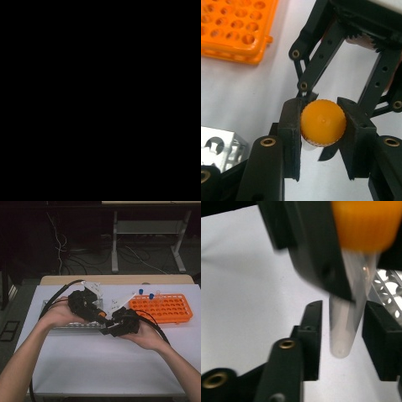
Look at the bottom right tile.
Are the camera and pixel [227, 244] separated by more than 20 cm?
yes
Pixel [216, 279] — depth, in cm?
29.4 cm
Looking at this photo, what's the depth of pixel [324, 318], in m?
0.232 m
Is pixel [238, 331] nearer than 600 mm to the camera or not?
yes
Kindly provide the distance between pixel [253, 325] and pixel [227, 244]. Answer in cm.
16.7 cm
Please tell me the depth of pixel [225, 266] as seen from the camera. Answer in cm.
30.4 cm
